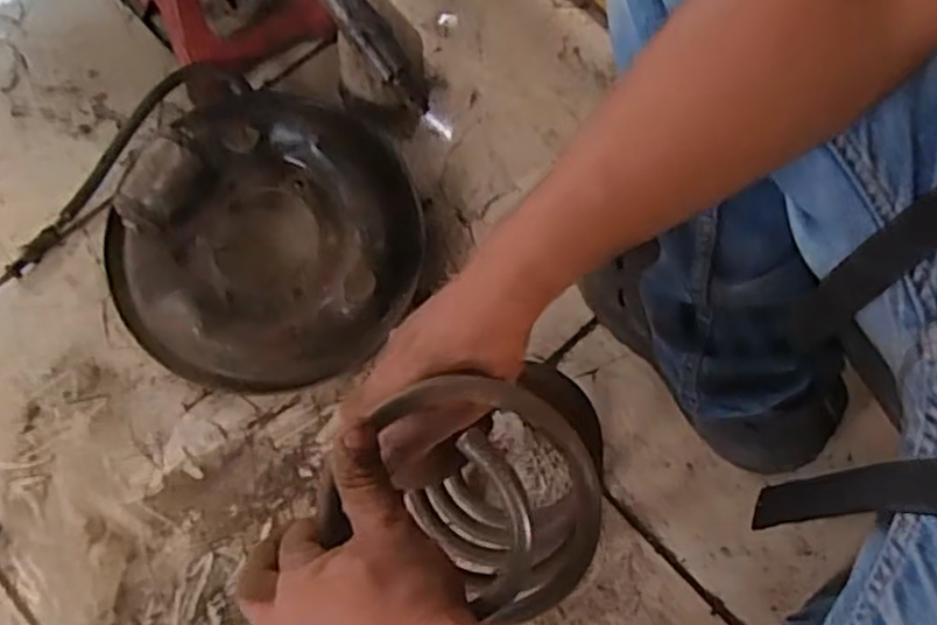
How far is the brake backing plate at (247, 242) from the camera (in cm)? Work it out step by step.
Edge pixels: (104, 242), (426, 242)
True span ≈ 28.3 cm
Span in the image = 426 − 104 = 322 px
Focal length ≈ 790 px
Depth = focal length × true span ÷ span in the image = 790 × 28.3 ÷ 322 = 69.4 cm
